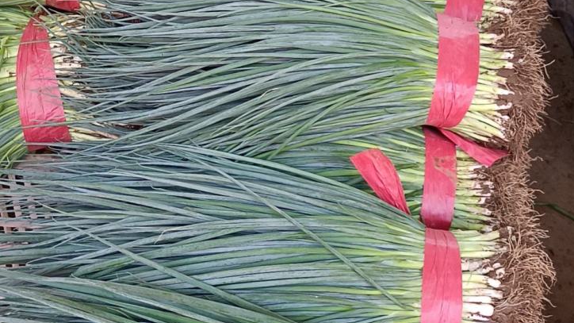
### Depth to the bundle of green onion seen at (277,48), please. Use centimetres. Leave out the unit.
91.6

